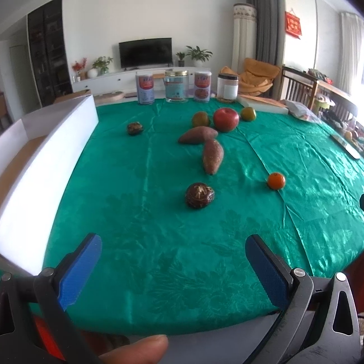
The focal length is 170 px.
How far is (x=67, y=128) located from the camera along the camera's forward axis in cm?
28.3

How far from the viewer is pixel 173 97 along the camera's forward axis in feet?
1.917

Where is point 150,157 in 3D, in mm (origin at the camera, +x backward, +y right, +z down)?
(-345, -65, -51)

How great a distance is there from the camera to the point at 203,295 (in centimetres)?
16.2

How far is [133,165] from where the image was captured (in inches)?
12.77

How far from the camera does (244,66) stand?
2.095 meters

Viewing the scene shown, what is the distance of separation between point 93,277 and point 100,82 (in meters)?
3.034

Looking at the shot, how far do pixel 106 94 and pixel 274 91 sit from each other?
2672mm

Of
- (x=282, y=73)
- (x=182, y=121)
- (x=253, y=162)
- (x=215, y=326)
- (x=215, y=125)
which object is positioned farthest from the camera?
(x=282, y=73)

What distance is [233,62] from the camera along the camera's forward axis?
2.312 meters

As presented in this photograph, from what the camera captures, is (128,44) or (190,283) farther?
(128,44)

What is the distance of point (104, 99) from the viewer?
222.3 centimetres

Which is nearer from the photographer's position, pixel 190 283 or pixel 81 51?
pixel 190 283

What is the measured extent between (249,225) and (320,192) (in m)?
0.208

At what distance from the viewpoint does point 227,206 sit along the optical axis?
0.843ft

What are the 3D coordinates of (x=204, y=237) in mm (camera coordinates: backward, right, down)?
(-219, 30, 73)

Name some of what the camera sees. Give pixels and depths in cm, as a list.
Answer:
- green tablecloth [146, 173]: 30.7 cm
- red apple [226, 119]: 39.9 cm
- white cardboard box [43, 157]: 20.3 cm

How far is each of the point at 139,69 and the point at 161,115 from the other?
8.321ft
